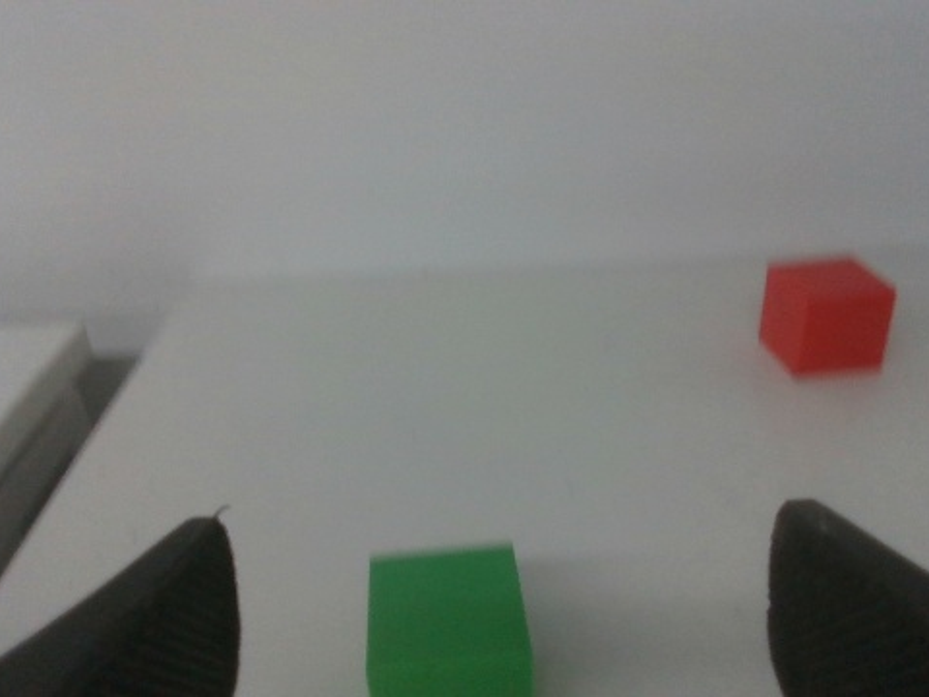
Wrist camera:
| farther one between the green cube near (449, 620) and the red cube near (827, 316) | the red cube |
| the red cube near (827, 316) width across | 0.069 metres |
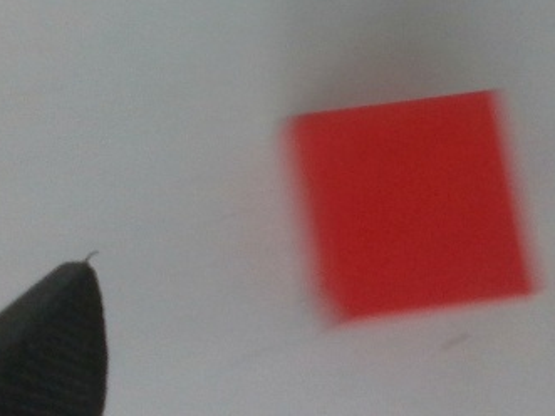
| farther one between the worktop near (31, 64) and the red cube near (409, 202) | the worktop |
